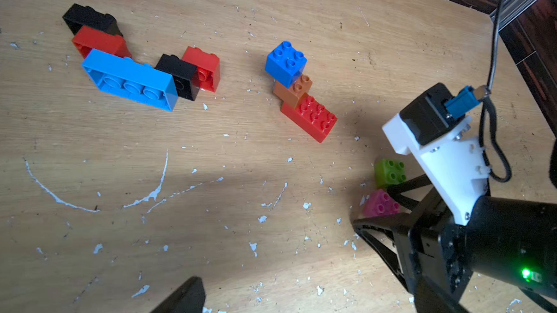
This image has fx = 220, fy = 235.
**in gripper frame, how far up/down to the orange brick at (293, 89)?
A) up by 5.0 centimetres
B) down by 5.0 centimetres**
A

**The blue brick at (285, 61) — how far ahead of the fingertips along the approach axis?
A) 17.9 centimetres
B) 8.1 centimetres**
A

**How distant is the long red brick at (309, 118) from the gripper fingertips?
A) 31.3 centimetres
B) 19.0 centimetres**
B

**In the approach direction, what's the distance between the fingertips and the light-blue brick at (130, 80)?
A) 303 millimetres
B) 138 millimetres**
B

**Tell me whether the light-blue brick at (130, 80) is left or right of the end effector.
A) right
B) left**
B

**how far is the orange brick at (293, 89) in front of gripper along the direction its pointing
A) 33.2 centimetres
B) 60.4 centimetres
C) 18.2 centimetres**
C

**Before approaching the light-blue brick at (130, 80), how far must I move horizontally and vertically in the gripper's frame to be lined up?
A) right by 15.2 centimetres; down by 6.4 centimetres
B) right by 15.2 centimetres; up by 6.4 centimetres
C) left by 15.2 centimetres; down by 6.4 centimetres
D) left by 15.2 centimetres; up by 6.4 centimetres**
D

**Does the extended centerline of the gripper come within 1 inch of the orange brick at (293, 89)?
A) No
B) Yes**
A

